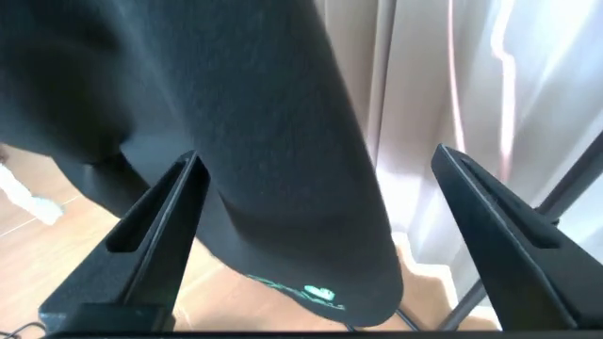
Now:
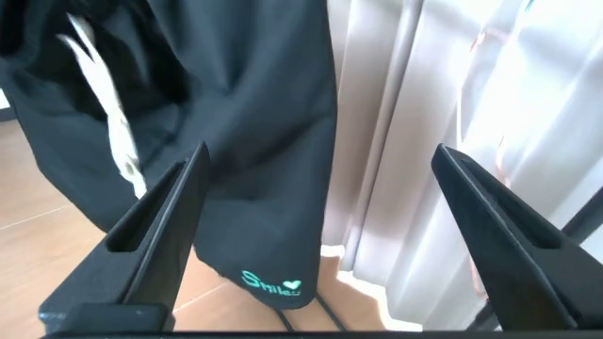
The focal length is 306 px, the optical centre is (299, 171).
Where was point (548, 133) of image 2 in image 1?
[577, 25]
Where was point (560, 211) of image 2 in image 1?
[594, 119]
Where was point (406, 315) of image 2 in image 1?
[429, 258]
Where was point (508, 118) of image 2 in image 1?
[524, 16]
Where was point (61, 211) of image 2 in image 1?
[80, 198]
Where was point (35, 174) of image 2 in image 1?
[51, 167]
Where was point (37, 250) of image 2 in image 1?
[64, 237]
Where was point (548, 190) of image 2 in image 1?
[579, 97]
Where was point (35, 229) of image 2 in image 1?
[59, 218]
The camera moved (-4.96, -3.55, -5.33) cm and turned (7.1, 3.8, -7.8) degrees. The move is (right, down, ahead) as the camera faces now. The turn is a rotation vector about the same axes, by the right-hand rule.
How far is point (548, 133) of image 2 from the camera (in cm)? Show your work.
Same point in image 1: (577, 25)
Lens distortion: too large to triangulate
Depth ≈ 55.6 cm
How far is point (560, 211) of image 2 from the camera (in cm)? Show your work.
Same point in image 1: (594, 119)
Lens distortion: too large to triangulate
Depth ≈ 57.3 cm
